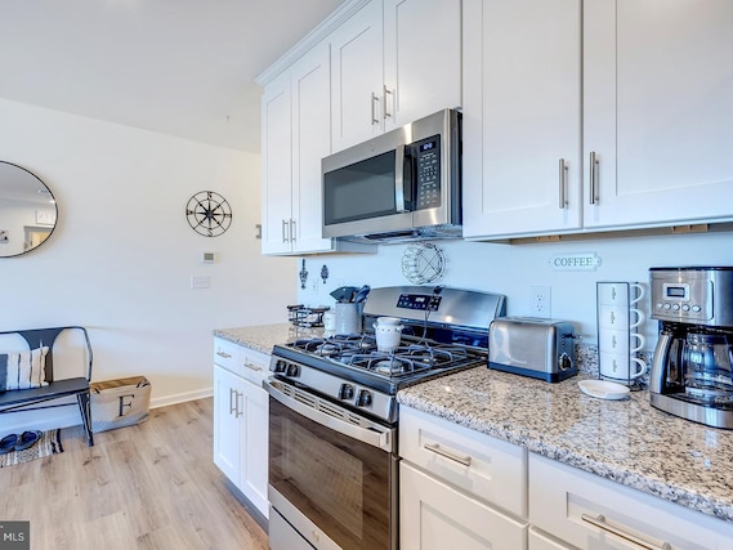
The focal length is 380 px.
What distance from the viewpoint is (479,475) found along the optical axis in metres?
0.93

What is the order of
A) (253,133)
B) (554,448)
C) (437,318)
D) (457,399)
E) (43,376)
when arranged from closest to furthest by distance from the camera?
(554,448) < (457,399) < (437,318) < (43,376) < (253,133)

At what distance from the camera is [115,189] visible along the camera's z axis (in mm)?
3276

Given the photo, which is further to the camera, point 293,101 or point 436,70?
point 293,101

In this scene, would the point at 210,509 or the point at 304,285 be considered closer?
the point at 210,509

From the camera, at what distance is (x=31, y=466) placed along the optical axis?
7.82 ft

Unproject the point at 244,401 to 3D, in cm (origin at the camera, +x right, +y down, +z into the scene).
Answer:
(-62, 63, 189)

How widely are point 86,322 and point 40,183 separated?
1.16 meters

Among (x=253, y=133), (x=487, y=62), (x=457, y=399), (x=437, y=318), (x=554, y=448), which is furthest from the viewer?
(x=253, y=133)

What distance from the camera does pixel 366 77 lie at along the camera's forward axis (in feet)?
5.66

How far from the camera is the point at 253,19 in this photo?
1899 millimetres

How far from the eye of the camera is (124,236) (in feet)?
10.9

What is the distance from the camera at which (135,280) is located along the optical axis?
3.38m

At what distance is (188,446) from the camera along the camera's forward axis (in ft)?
8.98

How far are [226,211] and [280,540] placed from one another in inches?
123

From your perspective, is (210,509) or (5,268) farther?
(5,268)

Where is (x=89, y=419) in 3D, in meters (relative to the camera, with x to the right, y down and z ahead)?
(-2.02, 1.05, 2.71)

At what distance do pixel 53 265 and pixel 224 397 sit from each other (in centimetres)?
209

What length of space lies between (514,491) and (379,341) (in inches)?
29.1

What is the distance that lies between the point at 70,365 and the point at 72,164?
5.43 feet

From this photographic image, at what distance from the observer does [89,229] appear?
3.15 metres

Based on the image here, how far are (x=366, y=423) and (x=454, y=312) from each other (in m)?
0.67

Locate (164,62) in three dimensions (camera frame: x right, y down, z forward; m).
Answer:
(-1.22, -1.28, 2.26)
